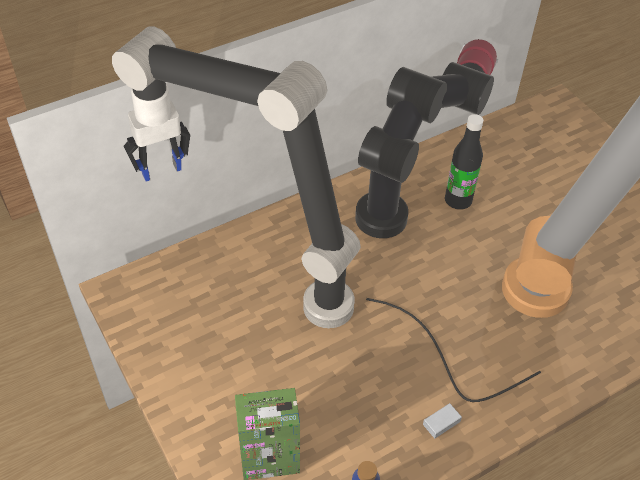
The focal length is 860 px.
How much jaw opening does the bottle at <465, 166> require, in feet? ~0.2 feet
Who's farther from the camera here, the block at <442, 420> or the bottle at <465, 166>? The bottle
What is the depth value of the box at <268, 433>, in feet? ~4.3 feet
